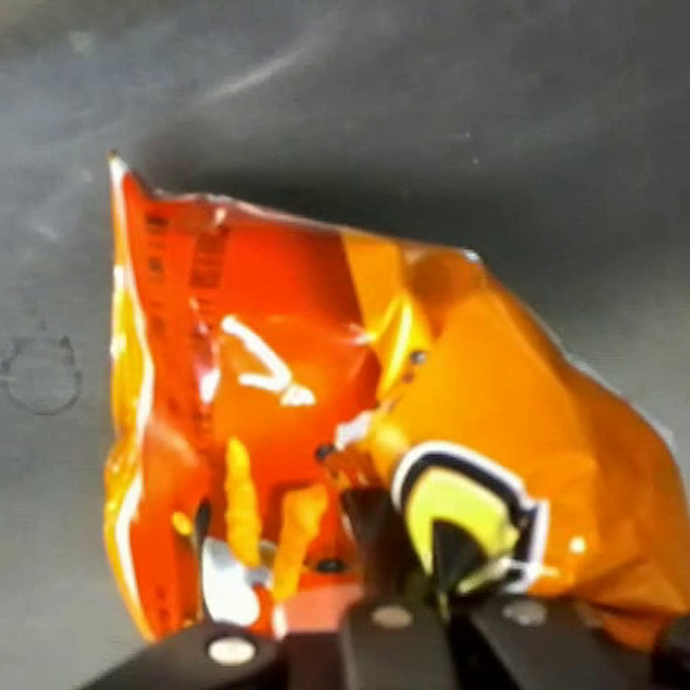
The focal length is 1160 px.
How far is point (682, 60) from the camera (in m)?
0.183
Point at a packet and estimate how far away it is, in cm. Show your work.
Position in the image: (255, 311)
Edges: (110, 400), (628, 405)
Size in pixels = sqrt((628 - 110)^2 + (405 - 400)^2) = 518 px
Actual size: about 6.9 cm
Distance = focal length * actual size / size in pixels = 1160 * 6.9 / 518 = 15.5 cm
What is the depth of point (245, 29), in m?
0.182
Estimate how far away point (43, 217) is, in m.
0.200
